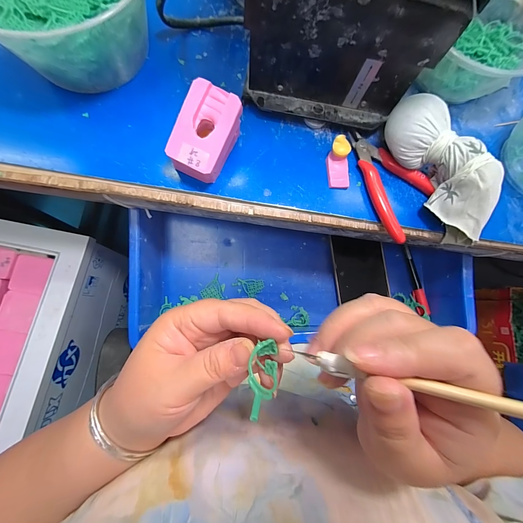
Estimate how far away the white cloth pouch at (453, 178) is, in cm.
24.1
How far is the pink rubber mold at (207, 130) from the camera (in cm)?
23.4
